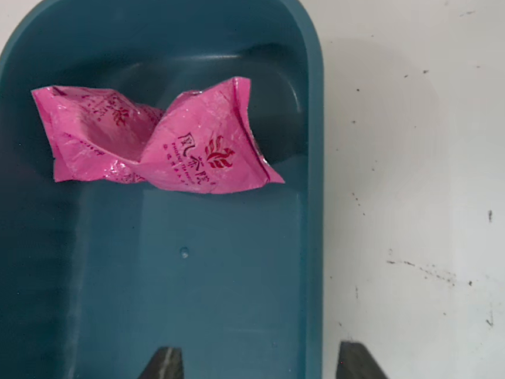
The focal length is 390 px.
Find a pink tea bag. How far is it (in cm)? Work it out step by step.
Position in the image: (98, 128)
Edges: (95, 179), (97, 89)
Size in pixels = sqrt((97 - 95)**2 + (179 - 89)**2) = 90 px
Physical size ~ 4.6 cm
Depth = focal length * physical size / size in pixels = 390 * 4.6 / 90 = 19.9 cm
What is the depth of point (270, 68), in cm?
23.7
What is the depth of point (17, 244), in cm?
21.6
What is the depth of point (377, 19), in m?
0.229
